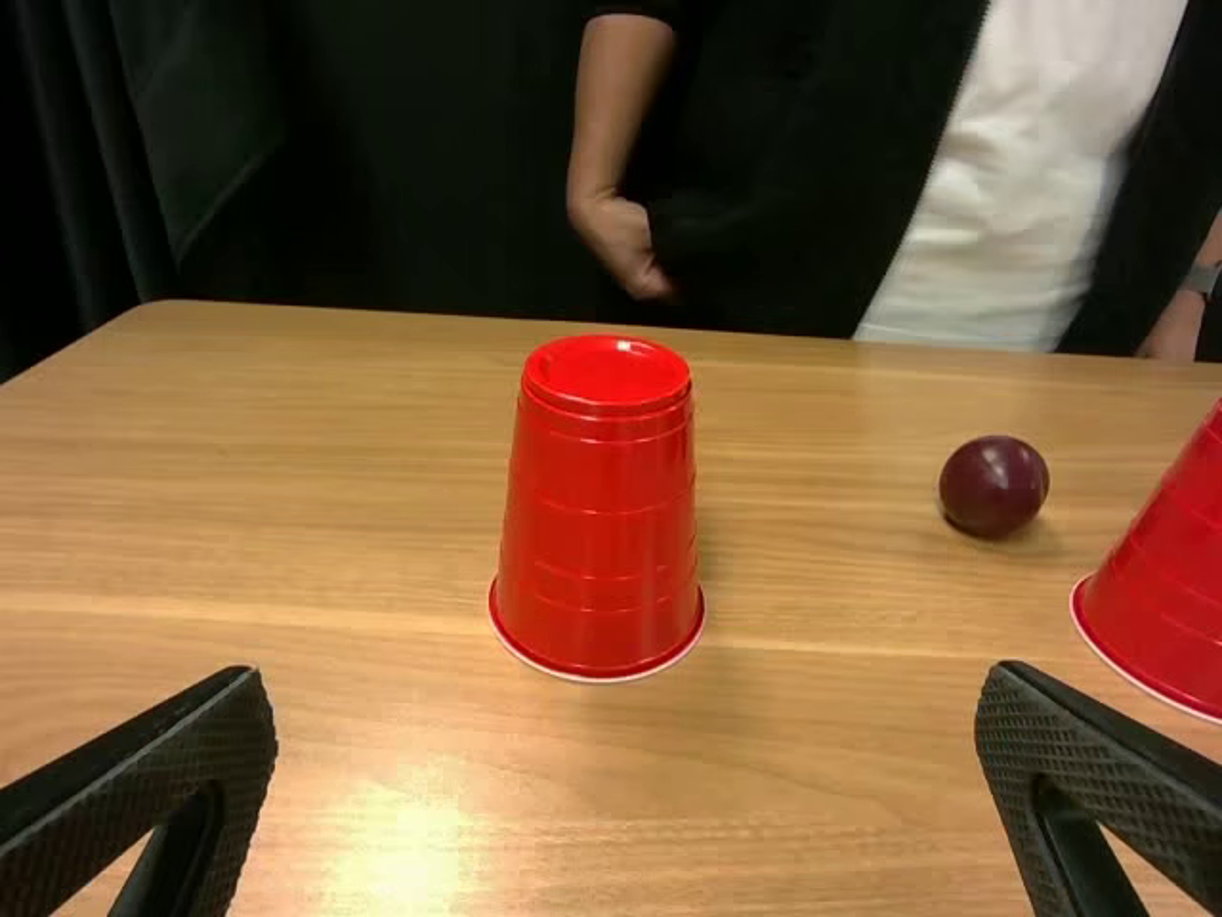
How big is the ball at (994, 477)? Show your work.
Real size ≈ 5.1 cm
Edge pixels: (994, 436), (994, 537)
Size in pixels = 537 - 436 = 101 px
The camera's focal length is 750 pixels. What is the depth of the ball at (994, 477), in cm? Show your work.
Depth = focal length * real size / size in pixels = 750 * 5.1 / 101 = 37.9 cm
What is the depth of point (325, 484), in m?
0.40
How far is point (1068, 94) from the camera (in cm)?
55.9
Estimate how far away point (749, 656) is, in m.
0.31
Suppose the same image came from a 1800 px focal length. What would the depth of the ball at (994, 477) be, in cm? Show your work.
Depth = focal length * real size / size in pixels = 1800 * 5.1 / 101 = 90.9 cm
